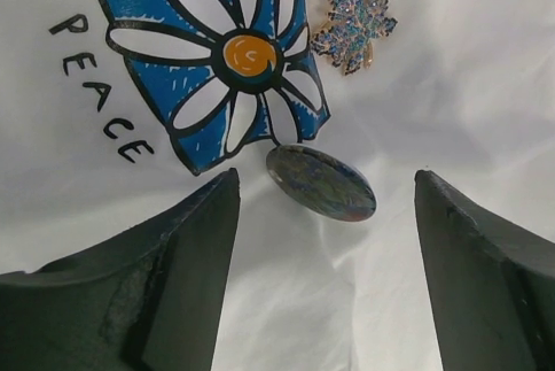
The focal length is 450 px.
- If a loop walks image rows from top to bottom, which of the glittery maple-leaf pin or the dark disc does it hit last?
- the dark disc
- Scanning the photo bottom row first and moving up, which gets encountered later, the glittery maple-leaf pin or the dark disc?
- the glittery maple-leaf pin
